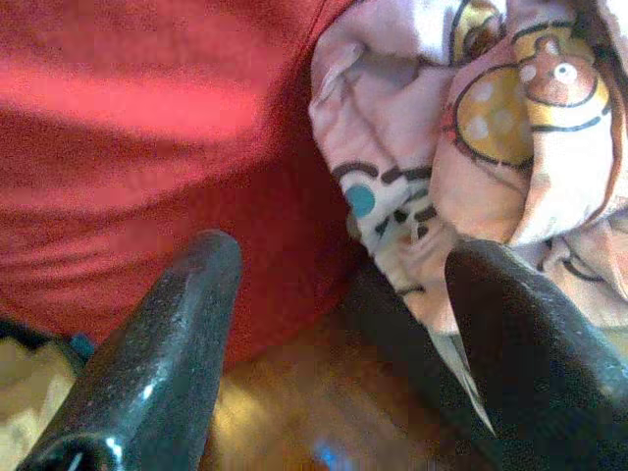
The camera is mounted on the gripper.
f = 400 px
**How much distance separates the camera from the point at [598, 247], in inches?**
10.1

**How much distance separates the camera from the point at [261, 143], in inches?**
11.9

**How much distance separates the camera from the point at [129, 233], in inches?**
10.9

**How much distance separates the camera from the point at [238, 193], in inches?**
12.8

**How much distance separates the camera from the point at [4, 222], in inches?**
7.7

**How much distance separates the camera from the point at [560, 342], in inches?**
2.5

